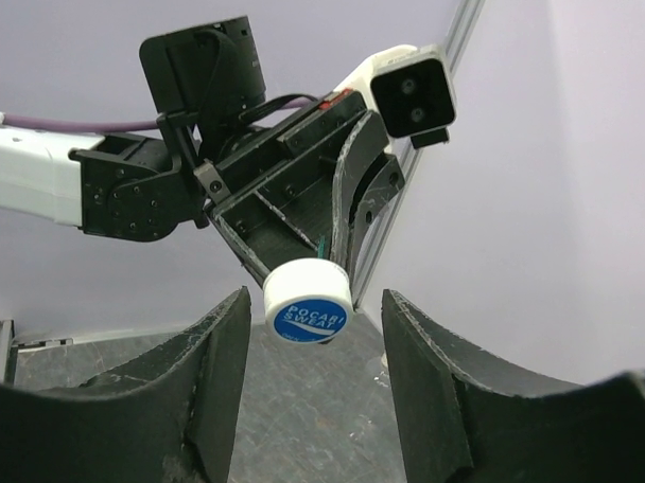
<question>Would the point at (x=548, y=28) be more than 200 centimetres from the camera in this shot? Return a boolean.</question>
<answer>false</answer>
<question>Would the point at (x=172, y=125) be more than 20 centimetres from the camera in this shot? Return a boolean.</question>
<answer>true</answer>
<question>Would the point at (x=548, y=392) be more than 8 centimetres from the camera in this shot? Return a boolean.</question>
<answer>false</answer>
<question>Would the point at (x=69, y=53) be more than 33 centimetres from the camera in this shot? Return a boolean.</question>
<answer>true</answer>
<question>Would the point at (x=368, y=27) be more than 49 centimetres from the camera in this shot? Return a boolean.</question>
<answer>true</answer>
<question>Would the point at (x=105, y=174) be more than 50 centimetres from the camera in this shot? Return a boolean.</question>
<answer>false</answer>
